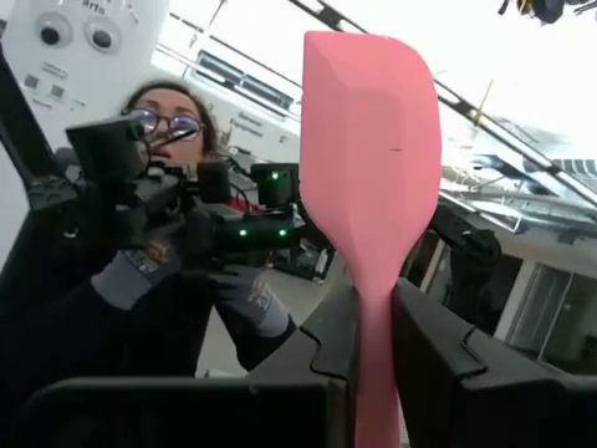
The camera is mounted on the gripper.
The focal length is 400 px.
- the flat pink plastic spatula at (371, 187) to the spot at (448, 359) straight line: 0.051 meters
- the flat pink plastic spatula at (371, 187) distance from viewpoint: 0.102 meters
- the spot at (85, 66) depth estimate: 2.326 meters
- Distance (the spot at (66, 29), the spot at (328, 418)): 2.793 meters
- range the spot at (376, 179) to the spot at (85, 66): 2.679 meters
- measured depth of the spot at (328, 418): 0.037 meters
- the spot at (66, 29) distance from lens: 2.276 meters
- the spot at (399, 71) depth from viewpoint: 0.105 meters
